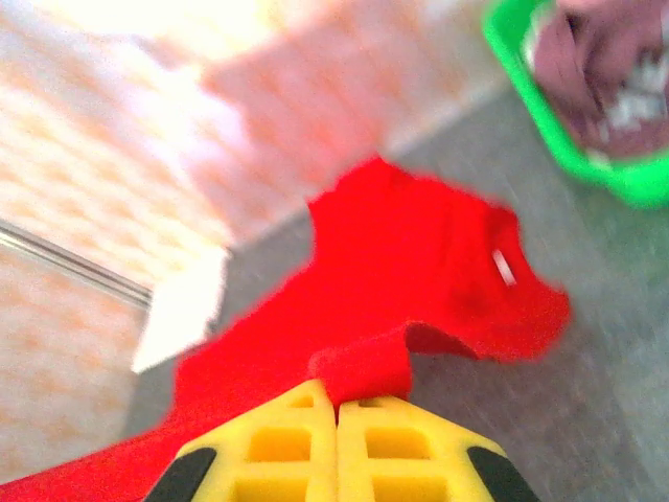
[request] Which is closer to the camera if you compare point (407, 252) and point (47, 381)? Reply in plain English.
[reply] In the comparison between point (407, 252) and point (47, 381), the closer to the camera is point (407, 252).
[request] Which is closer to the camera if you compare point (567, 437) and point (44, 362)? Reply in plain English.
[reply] In the comparison between point (567, 437) and point (44, 362), the closer to the camera is point (567, 437).
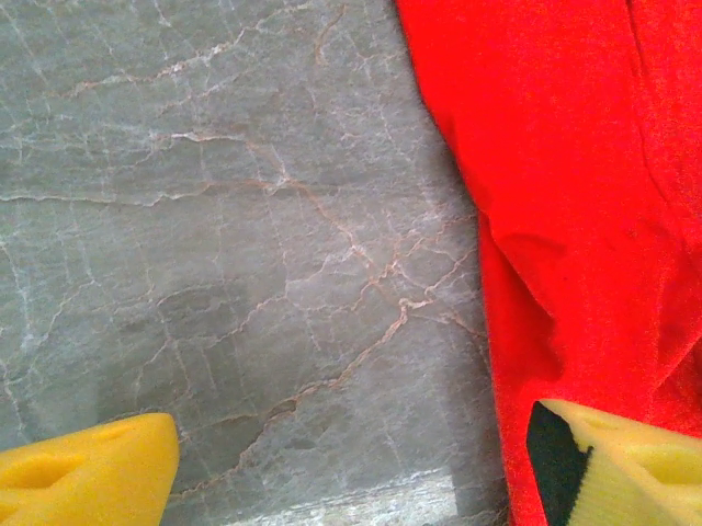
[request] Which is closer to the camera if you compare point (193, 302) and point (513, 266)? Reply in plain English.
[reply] In the comparison between point (193, 302) and point (513, 266), the closer to the camera is point (193, 302).
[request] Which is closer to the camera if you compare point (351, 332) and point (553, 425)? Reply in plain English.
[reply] In the comparison between point (351, 332) and point (553, 425), the closer to the camera is point (553, 425).
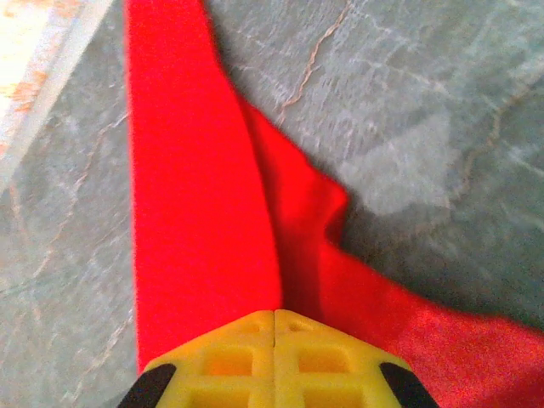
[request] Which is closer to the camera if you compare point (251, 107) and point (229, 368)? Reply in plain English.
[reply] In the comparison between point (251, 107) and point (229, 368), the closer to the camera is point (229, 368).
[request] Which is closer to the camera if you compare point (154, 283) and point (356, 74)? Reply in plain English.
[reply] In the comparison between point (154, 283) and point (356, 74), the closer to the camera is point (356, 74).
